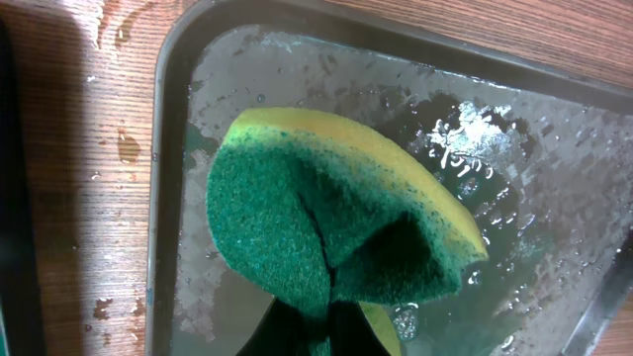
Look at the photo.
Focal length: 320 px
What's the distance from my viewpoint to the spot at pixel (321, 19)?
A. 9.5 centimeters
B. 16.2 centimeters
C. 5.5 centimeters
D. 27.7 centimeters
B.
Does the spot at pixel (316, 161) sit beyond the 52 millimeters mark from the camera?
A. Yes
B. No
A.
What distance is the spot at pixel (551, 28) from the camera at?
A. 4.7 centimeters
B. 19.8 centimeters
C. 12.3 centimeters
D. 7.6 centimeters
B.
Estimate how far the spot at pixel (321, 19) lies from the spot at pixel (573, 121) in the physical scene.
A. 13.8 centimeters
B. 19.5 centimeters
B.
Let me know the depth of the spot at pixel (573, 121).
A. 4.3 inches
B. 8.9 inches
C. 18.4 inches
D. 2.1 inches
B.
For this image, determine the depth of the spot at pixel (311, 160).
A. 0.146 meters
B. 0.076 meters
B.
